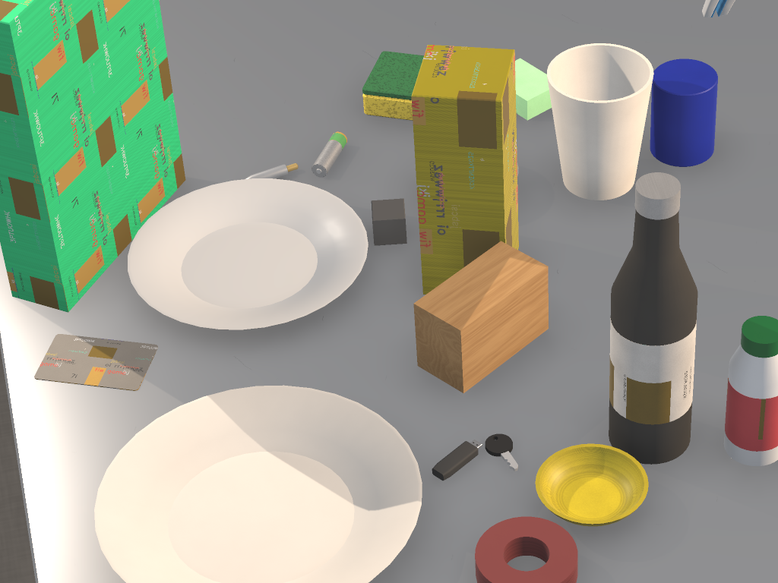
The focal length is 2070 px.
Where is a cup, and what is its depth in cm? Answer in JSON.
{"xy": [599, 127], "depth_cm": 168.9}
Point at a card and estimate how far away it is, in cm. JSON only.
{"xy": [96, 362], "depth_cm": 162.4}
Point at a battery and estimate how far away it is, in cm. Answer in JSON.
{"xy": [329, 154], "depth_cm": 179.9}
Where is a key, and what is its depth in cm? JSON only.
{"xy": [501, 449], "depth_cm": 152.1}
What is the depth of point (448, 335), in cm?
154.9
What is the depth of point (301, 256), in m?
1.707
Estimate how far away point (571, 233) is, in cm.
171.7
